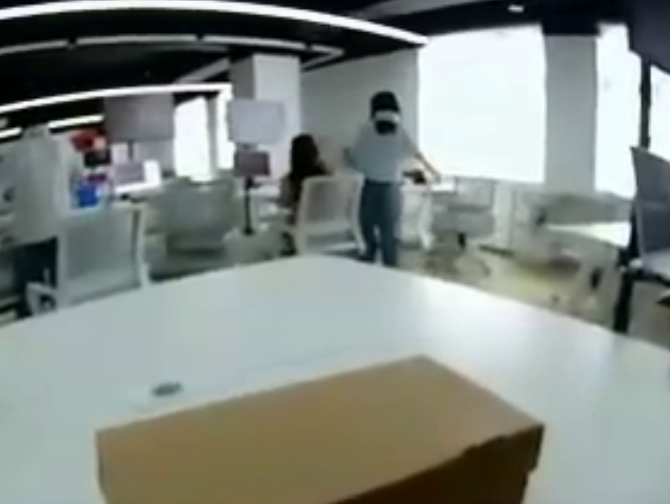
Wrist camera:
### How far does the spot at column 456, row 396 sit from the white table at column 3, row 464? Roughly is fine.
0.5 m.

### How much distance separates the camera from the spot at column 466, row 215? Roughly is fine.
4.6 m.

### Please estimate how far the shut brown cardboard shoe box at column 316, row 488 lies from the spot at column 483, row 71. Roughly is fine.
5.4 m.

